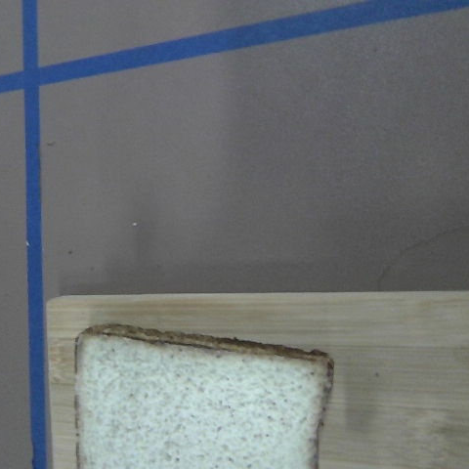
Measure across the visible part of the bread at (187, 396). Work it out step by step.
True size ≈ 10.5 cm
Endpoints: (76, 396), (327, 396)
Size in the image = 327 − 76 = 251 px
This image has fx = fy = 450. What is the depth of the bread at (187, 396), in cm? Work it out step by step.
Depth = focal length × true size ÷ size in the image = 450 × 10.5 ÷ 251 = 18.8 cm
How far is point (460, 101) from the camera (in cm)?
17.8
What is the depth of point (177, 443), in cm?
18.3
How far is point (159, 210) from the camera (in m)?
0.223
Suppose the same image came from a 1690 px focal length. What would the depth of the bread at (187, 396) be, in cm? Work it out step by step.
Depth = focal length × true size ÷ size in the image = 1690 × 10.5 ÷ 251 = 70.7 cm
